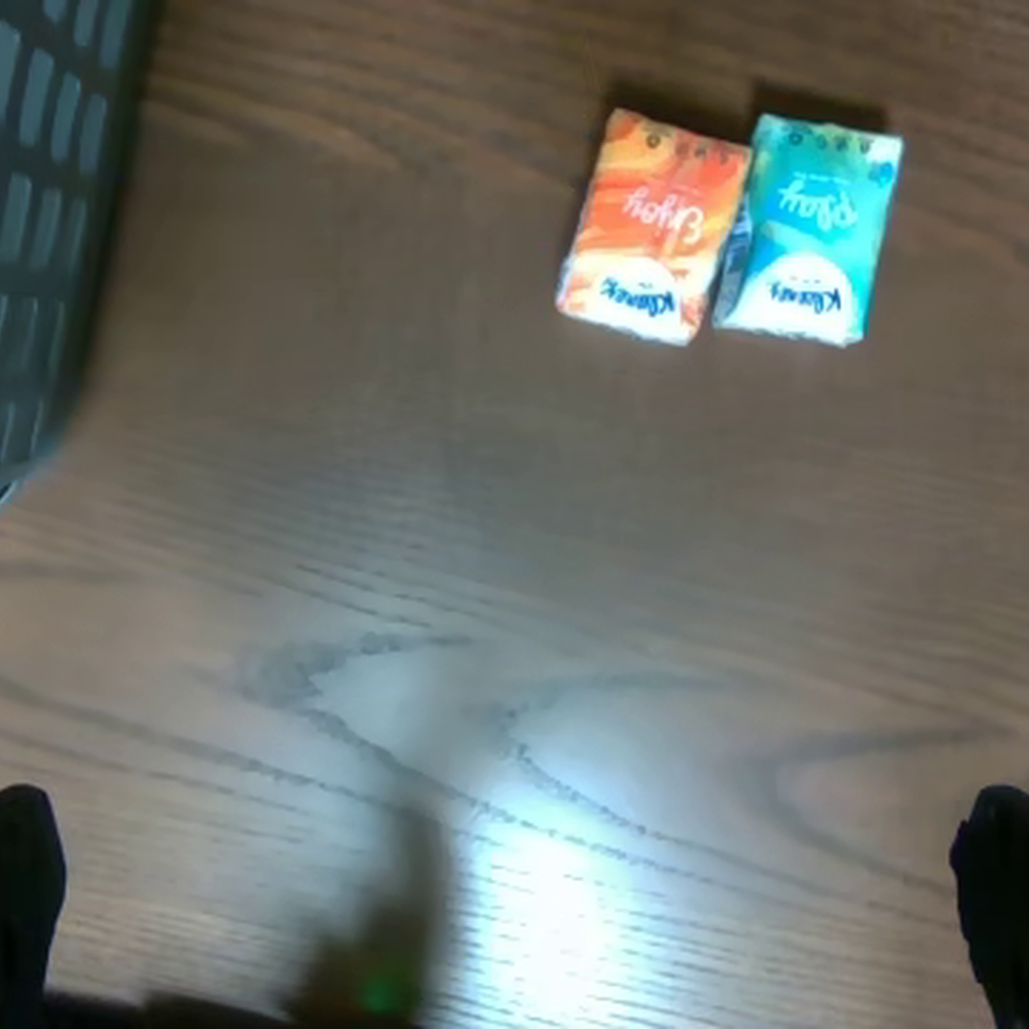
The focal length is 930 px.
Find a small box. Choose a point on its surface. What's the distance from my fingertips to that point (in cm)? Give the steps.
Where the fingertips would meet: pixel (491, 845), depth: about 9.5 cm
Small box: pixel (807, 238), depth: about 32.5 cm
Ahead = object depth - fingertip depth = 32.5 - 9.5 = 23.0 cm
Right of the fingertips: about 10.9 cm
Down from the fingertips: about -13.1 cm
Total distance = sqrt(ahead^2 + right^2 + down^2) = sqrt(23.0^2 + 10.9^2 + (-13.1)^2) = 28.6 cm
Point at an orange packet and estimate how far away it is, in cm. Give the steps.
Location: (667, 187)
Edge pixels: (622, 329), (683, 129)
Span in pixels = sqrt((683 - 622)^2 + (329 - 129)^2) = 209 px
True span: about 7.3 cm
Depth = focal length * true span / span in pixels = 930 * 7.3 / 209 = 32.5 cm
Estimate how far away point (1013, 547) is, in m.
0.371
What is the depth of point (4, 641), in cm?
39.8
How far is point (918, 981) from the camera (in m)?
0.396
